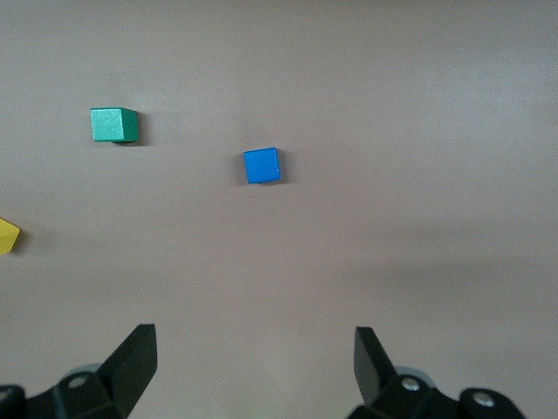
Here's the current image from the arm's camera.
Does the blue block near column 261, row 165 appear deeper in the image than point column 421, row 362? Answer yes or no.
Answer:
No.
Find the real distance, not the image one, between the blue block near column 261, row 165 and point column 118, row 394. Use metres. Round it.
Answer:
0.42
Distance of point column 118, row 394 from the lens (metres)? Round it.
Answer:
0.12
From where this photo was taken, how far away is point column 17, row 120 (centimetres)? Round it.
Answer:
56
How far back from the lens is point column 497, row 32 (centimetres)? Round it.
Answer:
52
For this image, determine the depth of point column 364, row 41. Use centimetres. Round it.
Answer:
53
